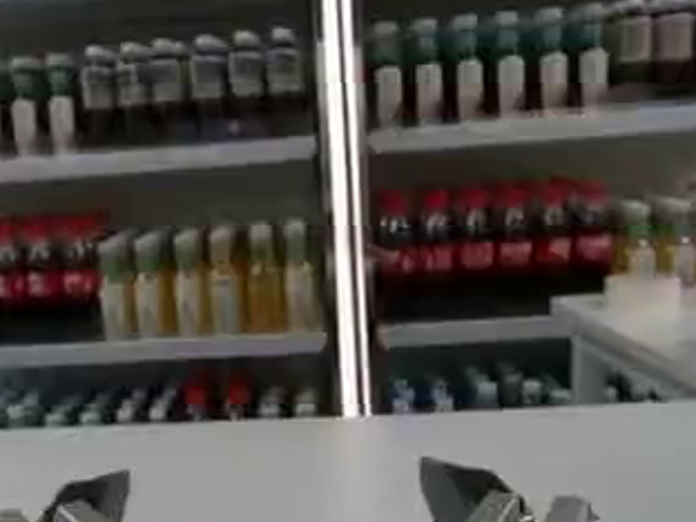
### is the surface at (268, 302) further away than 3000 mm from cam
no

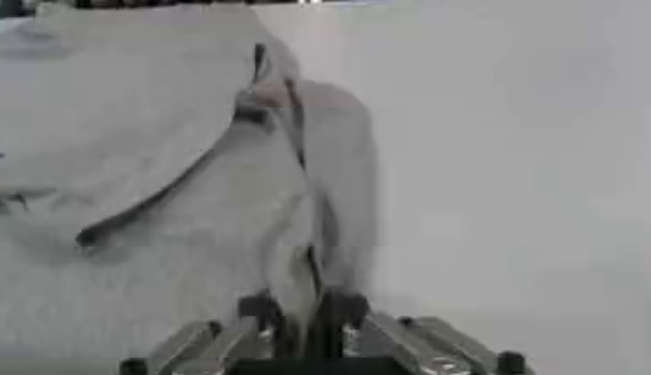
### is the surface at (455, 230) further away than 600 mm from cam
no

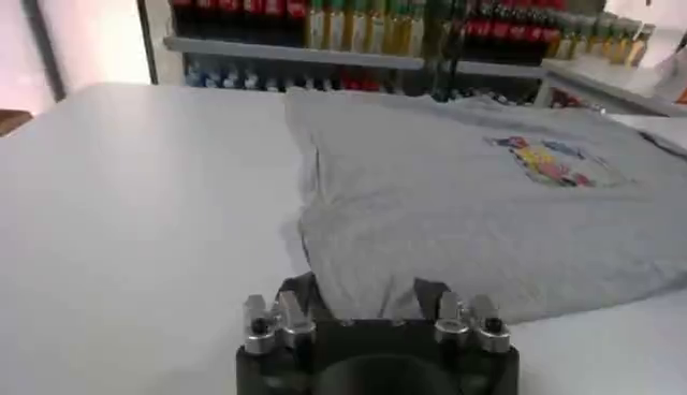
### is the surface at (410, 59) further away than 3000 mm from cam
no

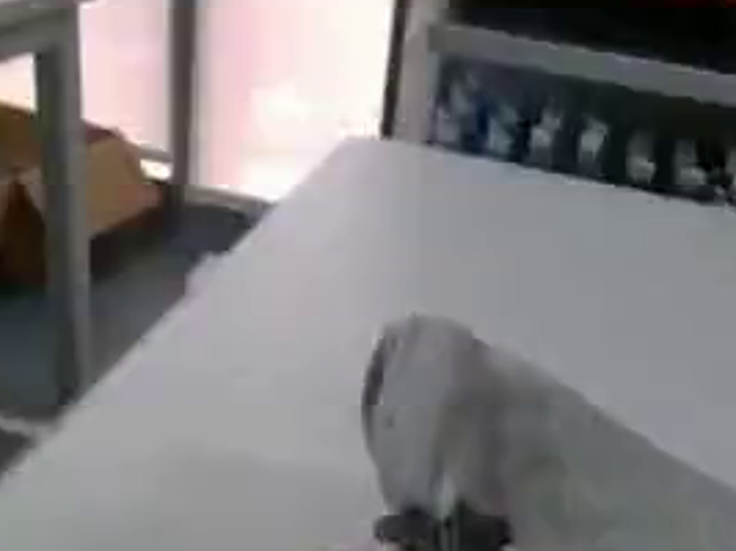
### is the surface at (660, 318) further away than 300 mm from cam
yes

